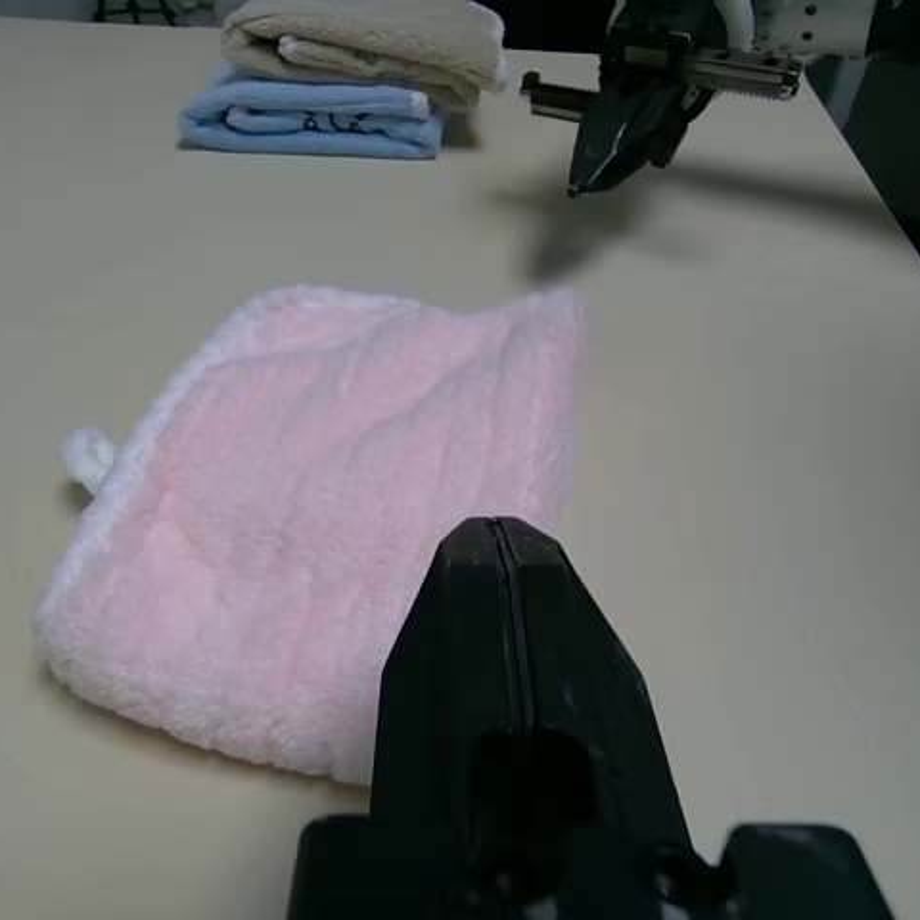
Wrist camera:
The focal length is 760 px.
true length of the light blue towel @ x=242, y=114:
16.2 cm
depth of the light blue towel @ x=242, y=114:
48.0 cm
